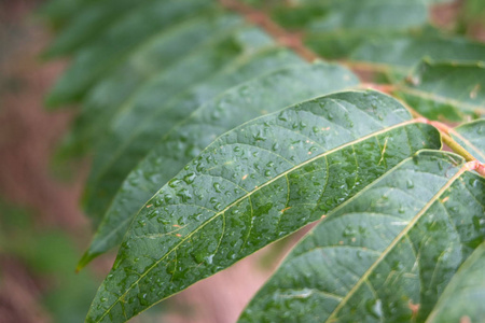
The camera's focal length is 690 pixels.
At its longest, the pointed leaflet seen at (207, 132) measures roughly 100 millimeters.
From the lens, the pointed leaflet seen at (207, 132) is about 212 millimeters away.
